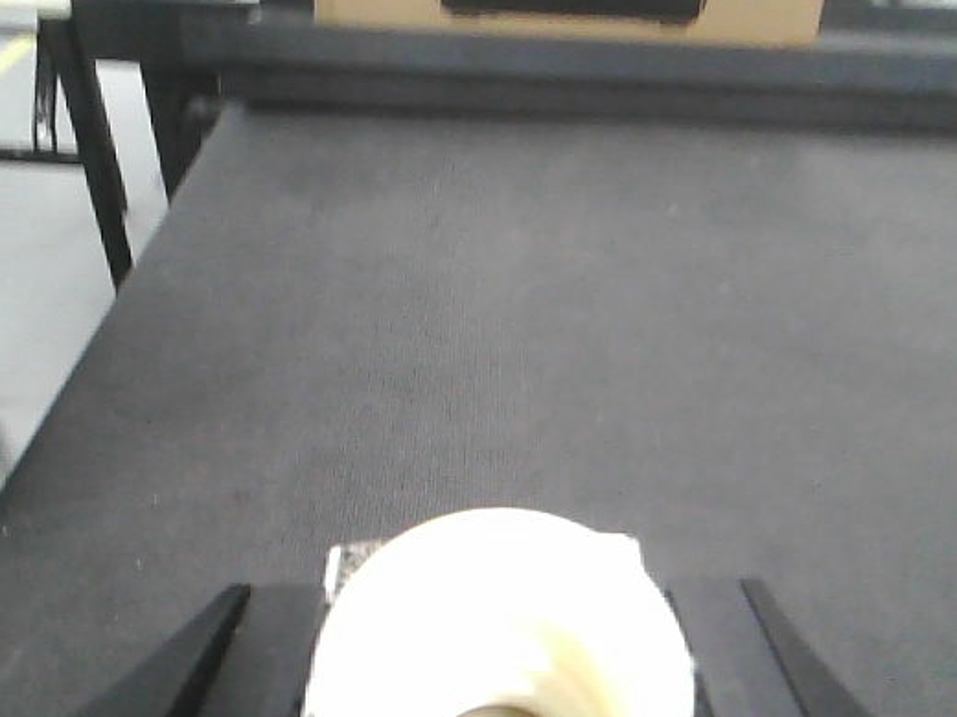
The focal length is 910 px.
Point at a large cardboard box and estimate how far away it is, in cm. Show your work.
Pixel: (691, 11)
Opposite edges: (317, 12), (819, 12)
Apparent size = 819 - 317 = 502 px
Physical size ≈ 45.5 cm
Depth = focal length × physical size / apparent size = 910 × 45.5 / 502 = 82.5 cm
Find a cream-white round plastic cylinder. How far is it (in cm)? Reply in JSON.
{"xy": [534, 613], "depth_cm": 11.1}
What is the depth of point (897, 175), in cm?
79.4
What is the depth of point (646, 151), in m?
0.82
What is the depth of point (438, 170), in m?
0.79
